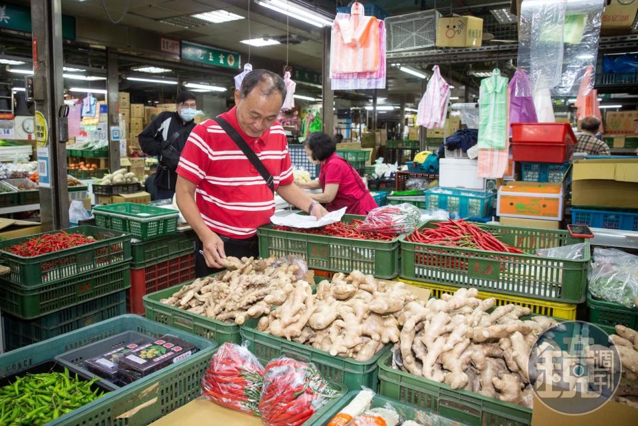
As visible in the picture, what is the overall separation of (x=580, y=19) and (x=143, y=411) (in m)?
5.41

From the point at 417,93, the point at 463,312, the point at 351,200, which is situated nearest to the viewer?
the point at 463,312

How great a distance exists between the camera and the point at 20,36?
29.4ft

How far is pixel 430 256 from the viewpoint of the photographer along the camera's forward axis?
2607 millimetres

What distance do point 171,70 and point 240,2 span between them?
9352 mm

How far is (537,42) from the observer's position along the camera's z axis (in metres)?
4.98

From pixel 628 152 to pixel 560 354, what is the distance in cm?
1341

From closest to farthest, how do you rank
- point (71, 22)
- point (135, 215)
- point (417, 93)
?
point (135, 215) → point (71, 22) → point (417, 93)

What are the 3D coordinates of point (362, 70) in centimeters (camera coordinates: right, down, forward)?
(52, -170, 547)

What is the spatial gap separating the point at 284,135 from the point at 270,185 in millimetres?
429

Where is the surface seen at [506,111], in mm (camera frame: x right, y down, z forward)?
(2171, -1176, 5348)

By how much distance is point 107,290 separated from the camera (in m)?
3.73

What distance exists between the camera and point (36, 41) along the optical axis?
14.3 feet

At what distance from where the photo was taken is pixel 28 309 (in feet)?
10.4

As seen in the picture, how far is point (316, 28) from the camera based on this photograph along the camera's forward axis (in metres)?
8.17

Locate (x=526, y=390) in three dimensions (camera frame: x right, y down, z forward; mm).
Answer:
(741, 637, 1650)

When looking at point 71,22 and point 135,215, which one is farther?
point 71,22

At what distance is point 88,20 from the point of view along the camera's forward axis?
394 inches

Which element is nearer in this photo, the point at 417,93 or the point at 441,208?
the point at 441,208

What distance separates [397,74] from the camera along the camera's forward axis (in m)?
16.7

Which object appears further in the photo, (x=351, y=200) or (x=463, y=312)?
(x=351, y=200)

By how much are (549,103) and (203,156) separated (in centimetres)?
440

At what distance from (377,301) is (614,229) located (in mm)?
3397
